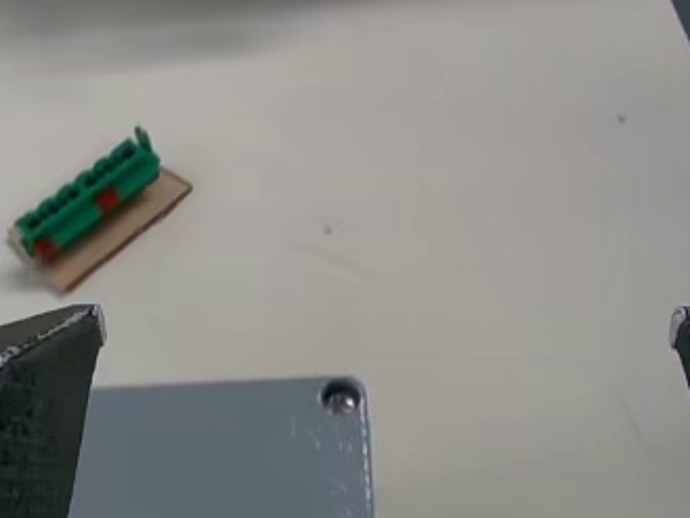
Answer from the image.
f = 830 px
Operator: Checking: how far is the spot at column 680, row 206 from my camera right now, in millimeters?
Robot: From where the picture was taken, the spot at column 680, row 206 is about 242 mm away.
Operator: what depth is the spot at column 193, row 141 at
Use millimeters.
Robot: Relative to the camera, the spot at column 193, row 141 sits at a depth of 262 mm.
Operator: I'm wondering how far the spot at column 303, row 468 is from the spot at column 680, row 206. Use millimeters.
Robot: The distance of the spot at column 680, row 206 from the spot at column 303, row 468 is about 152 mm.
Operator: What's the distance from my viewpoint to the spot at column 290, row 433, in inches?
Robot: The spot at column 290, row 433 has a depth from the camera of 5.9 in.
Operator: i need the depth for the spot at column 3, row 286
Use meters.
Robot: The spot at column 3, row 286 appears at a camera distance of 0.233 m.
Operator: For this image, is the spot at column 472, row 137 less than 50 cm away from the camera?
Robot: yes
